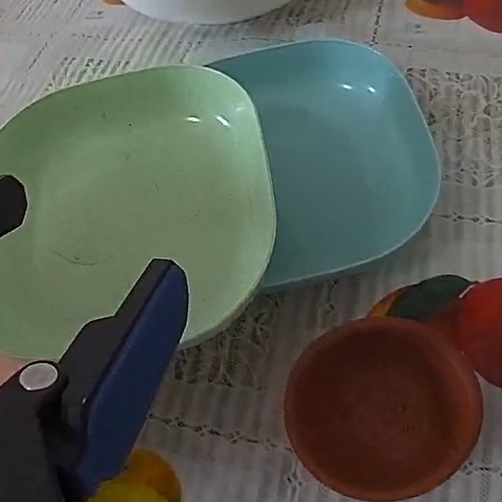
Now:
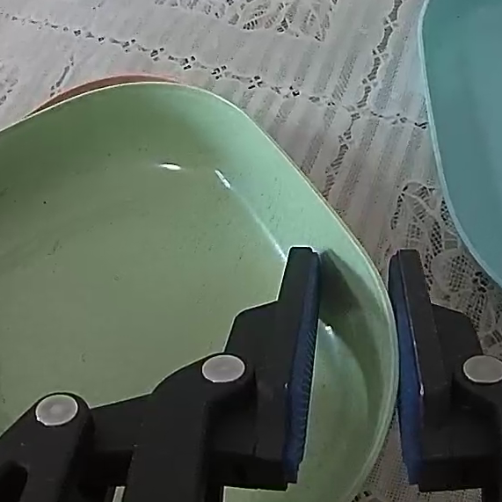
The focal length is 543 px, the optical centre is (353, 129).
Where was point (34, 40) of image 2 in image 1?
out of view
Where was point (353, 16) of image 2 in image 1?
hidden
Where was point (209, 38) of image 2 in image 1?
hidden
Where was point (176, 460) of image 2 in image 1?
on the gripper
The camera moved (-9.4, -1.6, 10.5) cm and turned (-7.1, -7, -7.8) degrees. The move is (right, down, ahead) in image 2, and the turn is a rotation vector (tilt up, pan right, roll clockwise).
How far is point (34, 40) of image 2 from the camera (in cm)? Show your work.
Match in image 1: out of view, so can't triangulate
Depth ≈ 21.8 cm
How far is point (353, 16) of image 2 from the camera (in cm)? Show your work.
Match in image 1: hidden, so can't triangulate
Depth ≈ 21.5 cm
